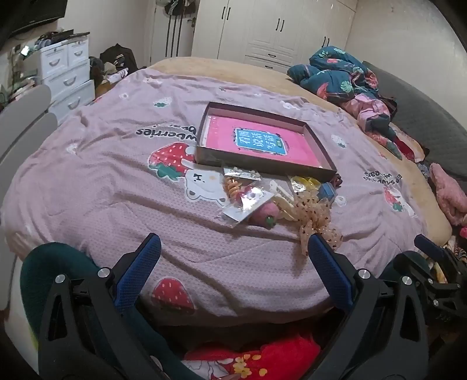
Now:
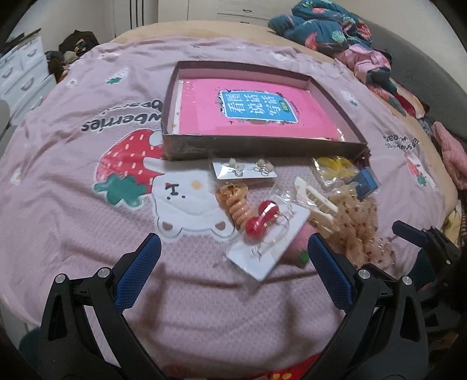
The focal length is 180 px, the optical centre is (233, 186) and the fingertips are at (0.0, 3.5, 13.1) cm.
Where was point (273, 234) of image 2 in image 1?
[250, 203]
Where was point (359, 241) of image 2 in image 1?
[310, 221]
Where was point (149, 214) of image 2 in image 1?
[182, 185]
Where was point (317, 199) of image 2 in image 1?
[283, 194]
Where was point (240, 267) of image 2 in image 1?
[229, 216]
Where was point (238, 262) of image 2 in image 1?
[228, 214]
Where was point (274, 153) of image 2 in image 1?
[263, 171]
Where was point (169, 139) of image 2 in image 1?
[200, 149]
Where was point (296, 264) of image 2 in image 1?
[264, 226]
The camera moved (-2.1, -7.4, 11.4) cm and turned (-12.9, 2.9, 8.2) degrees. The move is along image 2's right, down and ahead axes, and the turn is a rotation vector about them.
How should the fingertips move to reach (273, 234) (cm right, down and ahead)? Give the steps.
Match in image 1: (250, 203)
Lens distortion: small
With the camera's turn undone = (250, 203) rotated by (12.9, -2.9, -8.2) degrees = (240, 160)
Parallax in y = 160 - 234 = -74 px
Pixels from centre = 160 - 186 = -26 px
Depth = (focal length × move down - pixels from centre × move ahead) / parallax = (180 × (-7.4) - (-26) × 11.4) / (-74) = (-1332 - (-296.4)) / (-74) = -1035.6 / (-74) = 14.0 cm
Right of the camera ≈ 3.3 cm
Down from the camera ≈ 3.9 cm
Offset = (right, down, depth) - fingertips = (3.3, 3.9, 14.0) - (0.0, 3.5, 13.1) = (3.3, 0.4, 0.9) cm
Is that point where the fingertips would close? maybe
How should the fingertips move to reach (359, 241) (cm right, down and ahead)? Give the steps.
Match in image 1: (310, 221)
Lens distortion: too large to triangulate
Estimated depth ≈ 14.0 cm
Right of the camera ≈ 12.5 cm
Down from the camera ≈ 5.4 cm
Offset = (right, down, depth) - fingertips = (12.5, 5.4, 14.0) - (0.0, 3.5, 13.1) = (12.5, 1.9, 0.9) cm
Is that point where the fingertips would close? no
